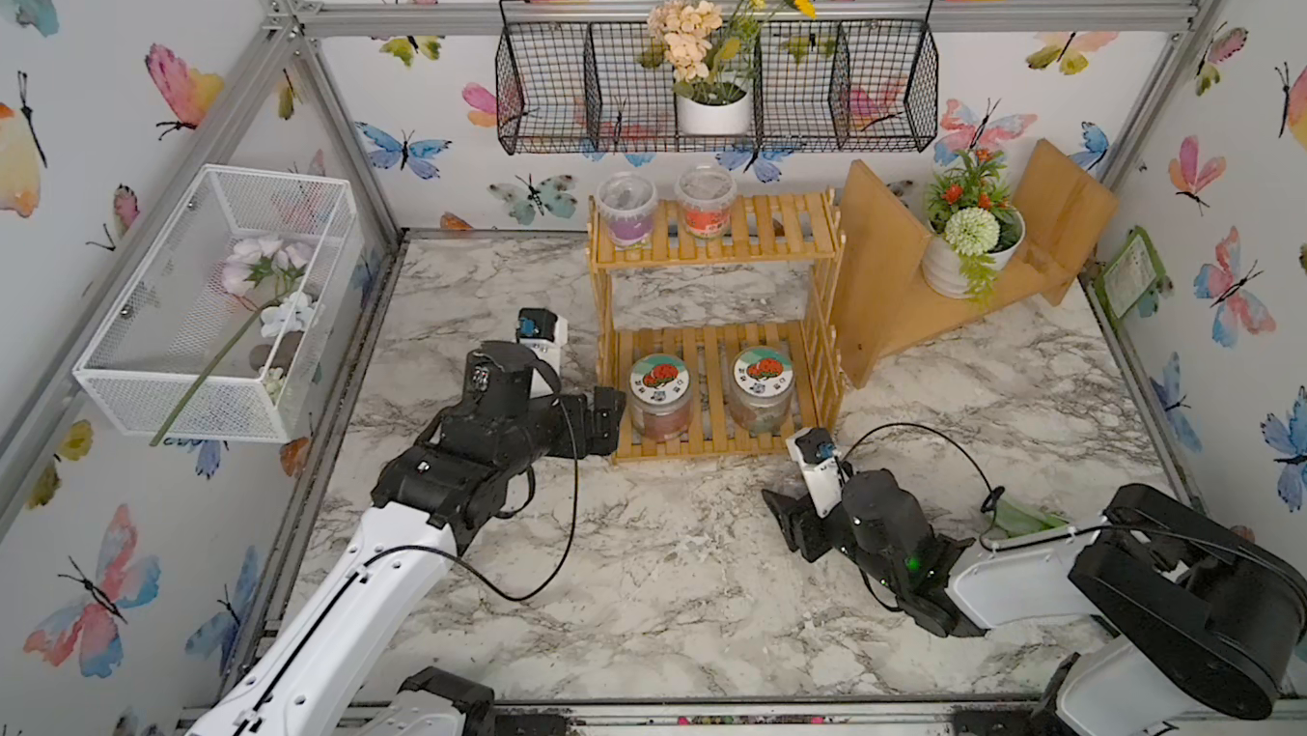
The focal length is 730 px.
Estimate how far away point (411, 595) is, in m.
0.503
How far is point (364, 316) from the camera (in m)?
1.188
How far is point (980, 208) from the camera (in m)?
0.944
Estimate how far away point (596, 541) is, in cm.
90.3
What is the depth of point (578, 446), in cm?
71.2
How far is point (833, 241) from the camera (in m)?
0.838
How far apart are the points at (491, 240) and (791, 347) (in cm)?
54.0
